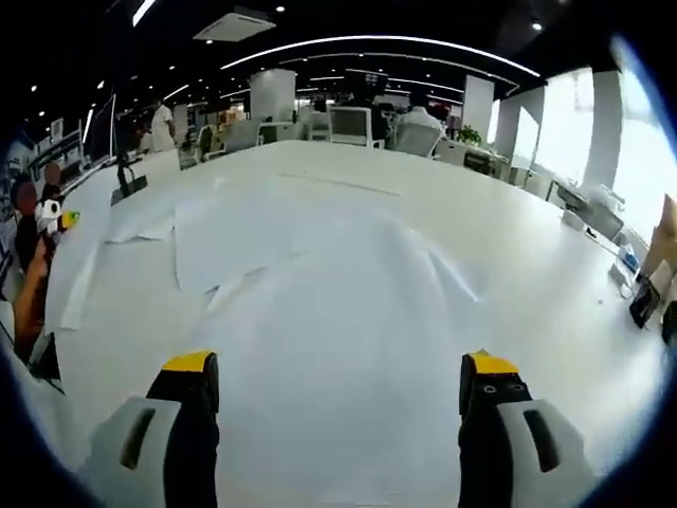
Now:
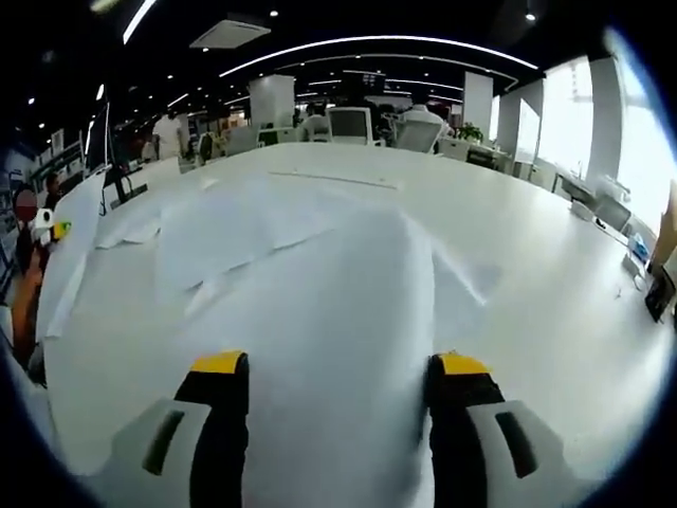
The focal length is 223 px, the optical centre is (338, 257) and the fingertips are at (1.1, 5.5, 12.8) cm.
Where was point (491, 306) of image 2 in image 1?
[482, 312]
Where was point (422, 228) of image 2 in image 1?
[422, 235]
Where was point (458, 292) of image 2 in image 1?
[455, 297]
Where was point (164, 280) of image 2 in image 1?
[182, 278]
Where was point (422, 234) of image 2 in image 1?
[423, 241]
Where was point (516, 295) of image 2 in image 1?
[506, 302]
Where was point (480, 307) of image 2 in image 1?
[473, 313]
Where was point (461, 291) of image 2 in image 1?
[459, 296]
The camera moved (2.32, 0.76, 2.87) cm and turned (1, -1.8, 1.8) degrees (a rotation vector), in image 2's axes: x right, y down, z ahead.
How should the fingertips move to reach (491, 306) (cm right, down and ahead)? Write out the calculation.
In image 1: (482, 312)
Lens distortion: too large to triangulate
Estimated depth: about 14.7 cm
Right of the camera: about 12.4 cm
Down from the camera: about 4.0 cm
Offset = (right, down, depth) - fingertips = (12.4, 4.0, 14.7) - (1.1, 5.5, 12.8) = (11.3, -1.5, 1.9) cm
Between the fingers? no
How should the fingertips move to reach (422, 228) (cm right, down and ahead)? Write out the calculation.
In image 1: (422, 235)
Lens distortion: small
Corrected for the turn = (422, 235) rotated by (-1, 1.8, -1.8) degrees = (429, 236)
Shift in y = 236 - 228 = 8 px, too small to triangulate
Estimated depth: about 25.2 cm
Right of the camera: about 10.0 cm
Down from the camera: about -3.5 cm
Offset = (right, down, depth) - fingertips = (10.0, -3.5, 25.2) - (1.1, 5.5, 12.8) = (8.9, -9.0, 12.4) cm
Between the fingers? no
